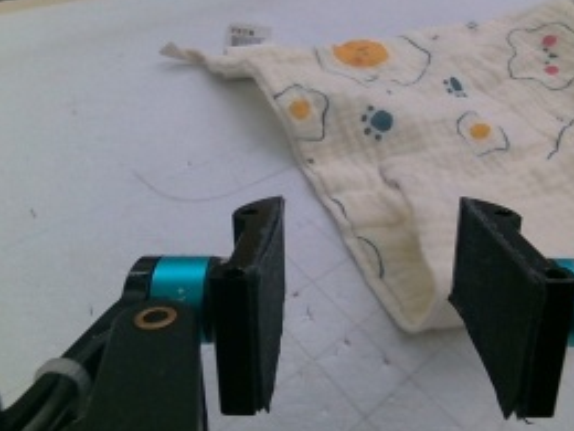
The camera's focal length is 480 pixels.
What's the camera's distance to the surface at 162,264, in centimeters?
8.3 centimeters
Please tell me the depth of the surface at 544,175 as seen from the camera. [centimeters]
22.5 centimeters
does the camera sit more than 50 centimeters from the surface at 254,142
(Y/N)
N
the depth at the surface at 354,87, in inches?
9.9 inches
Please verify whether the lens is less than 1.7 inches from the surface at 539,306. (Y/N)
N
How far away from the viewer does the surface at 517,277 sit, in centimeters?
7.5 centimeters
